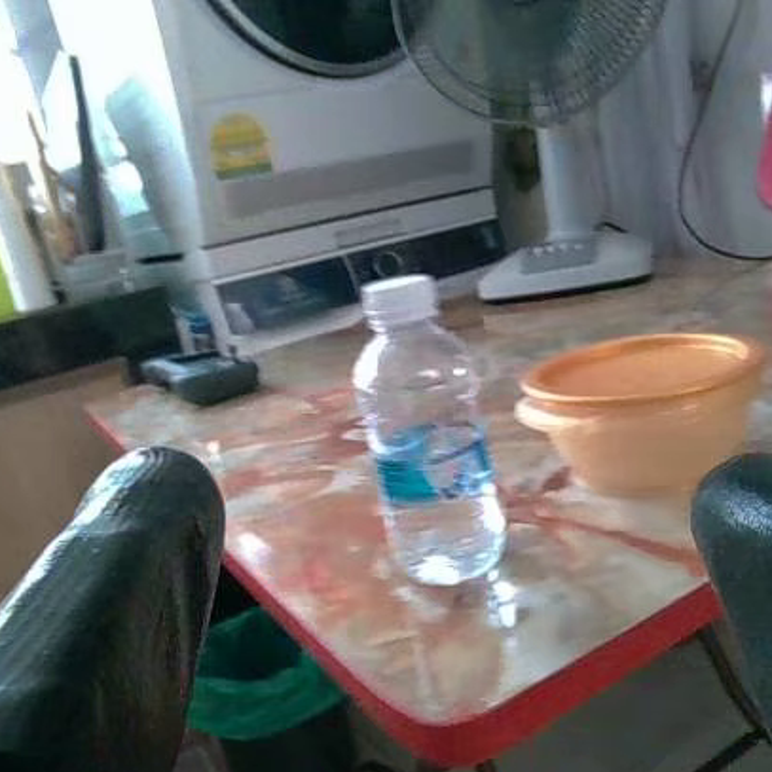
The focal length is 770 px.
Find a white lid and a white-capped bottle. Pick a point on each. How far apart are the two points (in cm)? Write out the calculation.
White lid: pixel (393, 302), depth ≈ 33.6 cm
White-capped bottle: pixel (414, 374), depth ≈ 33.8 cm
Offset in the image plane ≈ 3.3 cm
Depth offset = 33.8 - 33.6 = 0.2 cm
Distance = √(offset in the image plane² + depth offset²) = √(3.3² + 0.2²) = 3.3 cm
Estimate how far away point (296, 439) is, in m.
0.639
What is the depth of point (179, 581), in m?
0.084
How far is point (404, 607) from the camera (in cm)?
35.8
